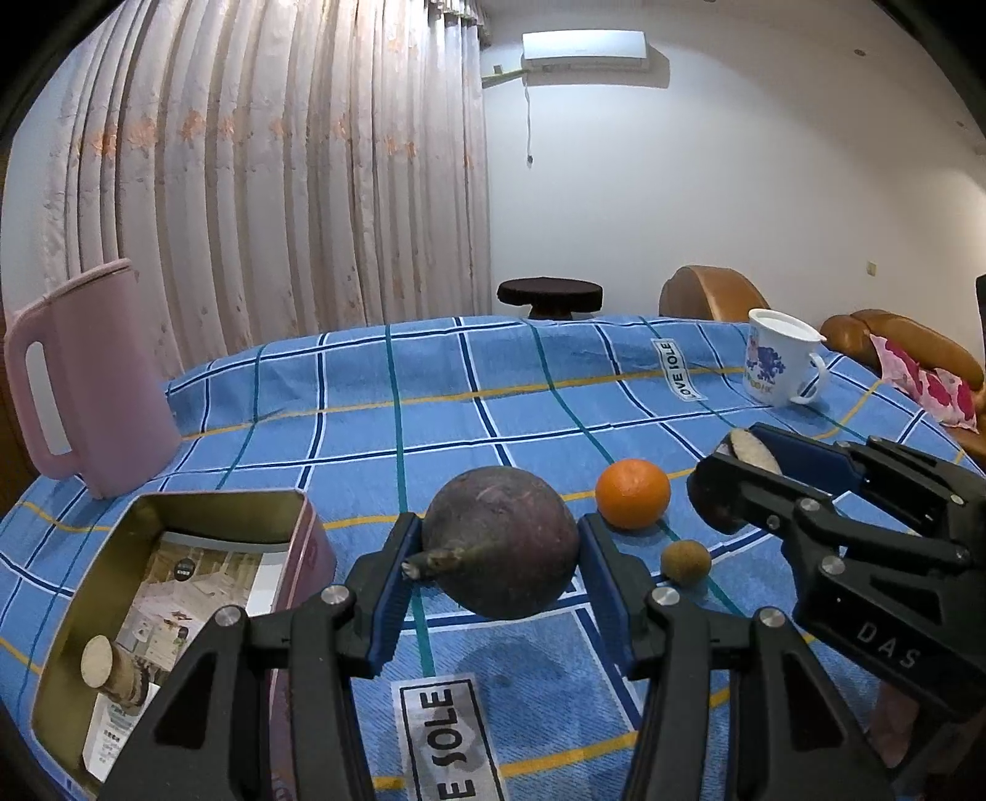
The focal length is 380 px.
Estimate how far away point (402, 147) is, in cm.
137.2
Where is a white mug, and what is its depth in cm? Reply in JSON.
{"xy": [780, 358], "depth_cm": 33.1}
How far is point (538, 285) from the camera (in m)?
2.11
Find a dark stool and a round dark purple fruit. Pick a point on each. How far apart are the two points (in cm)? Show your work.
Dark stool: at (550, 296), depth ≈ 197.0 cm
Round dark purple fruit: at (501, 543), depth ≈ 9.6 cm
Offset across the image ≈ 78.6 cm
Depth offset = 197.0 − 9.6 = 187.4 cm
Straight-line distance = √(offset across the image² + depth offset²) = √(78.6² + 187.4²) = 203.2 cm
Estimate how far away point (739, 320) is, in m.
1.09
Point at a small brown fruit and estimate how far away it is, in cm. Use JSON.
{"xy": [686, 561], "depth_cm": 17.0}
